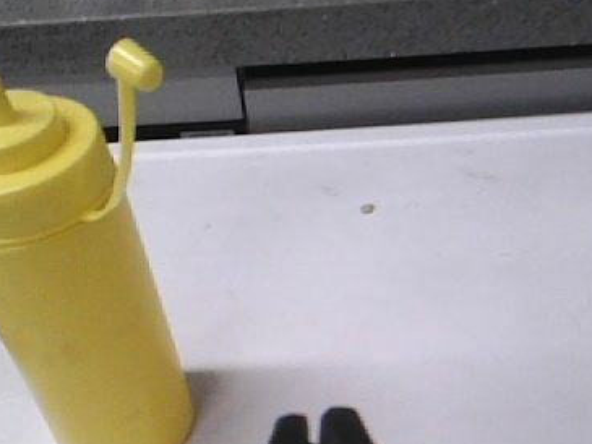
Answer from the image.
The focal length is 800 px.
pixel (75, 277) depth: 27.7 centimetres.
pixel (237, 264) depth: 46.4 centimetres.
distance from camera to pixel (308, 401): 38.2 centimetres.
